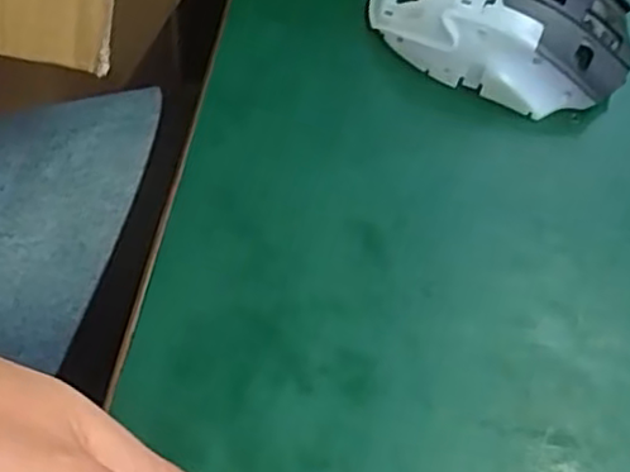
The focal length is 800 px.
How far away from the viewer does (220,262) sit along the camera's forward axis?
12.97 inches

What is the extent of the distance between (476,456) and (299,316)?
84 millimetres

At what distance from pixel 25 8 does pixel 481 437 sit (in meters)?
0.252

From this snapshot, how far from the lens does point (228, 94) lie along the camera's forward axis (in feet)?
1.220

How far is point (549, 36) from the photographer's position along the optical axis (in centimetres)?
35.1

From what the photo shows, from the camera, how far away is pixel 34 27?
1.085 ft

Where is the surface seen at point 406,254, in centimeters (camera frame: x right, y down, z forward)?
(3.7, 0.8, 33.5)

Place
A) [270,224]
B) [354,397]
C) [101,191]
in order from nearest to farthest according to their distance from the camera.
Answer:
[354,397] → [270,224] → [101,191]

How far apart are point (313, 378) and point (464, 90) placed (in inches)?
6.05

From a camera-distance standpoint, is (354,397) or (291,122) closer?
(354,397)

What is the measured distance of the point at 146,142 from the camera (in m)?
0.432

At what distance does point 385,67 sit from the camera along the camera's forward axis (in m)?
0.379

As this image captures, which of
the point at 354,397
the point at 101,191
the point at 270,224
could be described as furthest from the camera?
the point at 101,191

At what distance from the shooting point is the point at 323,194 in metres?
0.347

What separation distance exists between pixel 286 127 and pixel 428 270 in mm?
91

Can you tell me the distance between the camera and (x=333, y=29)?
1.268ft

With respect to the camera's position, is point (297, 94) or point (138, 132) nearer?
point (297, 94)

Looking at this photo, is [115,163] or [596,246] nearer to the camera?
[596,246]

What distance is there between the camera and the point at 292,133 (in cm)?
36.1

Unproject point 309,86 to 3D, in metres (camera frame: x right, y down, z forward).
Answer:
(-0.003, -0.069, 0.373)

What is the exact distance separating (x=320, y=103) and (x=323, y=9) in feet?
0.177

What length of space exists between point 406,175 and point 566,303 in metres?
0.084

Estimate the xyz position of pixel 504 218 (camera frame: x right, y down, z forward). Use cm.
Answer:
(7.9, -0.7, 34.4)
